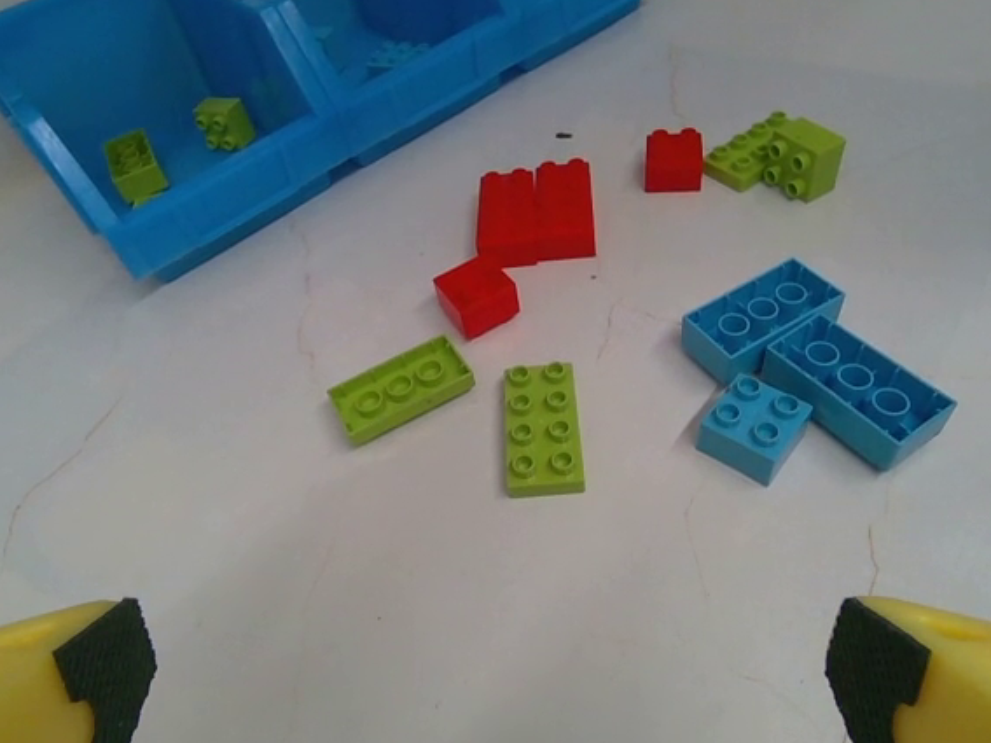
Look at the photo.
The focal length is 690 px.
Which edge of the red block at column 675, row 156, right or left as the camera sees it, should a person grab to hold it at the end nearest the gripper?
left
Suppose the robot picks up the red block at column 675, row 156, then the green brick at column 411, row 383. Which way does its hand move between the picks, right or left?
left
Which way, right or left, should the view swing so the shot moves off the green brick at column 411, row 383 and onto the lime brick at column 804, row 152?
right
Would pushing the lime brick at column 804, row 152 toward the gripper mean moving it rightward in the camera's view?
no
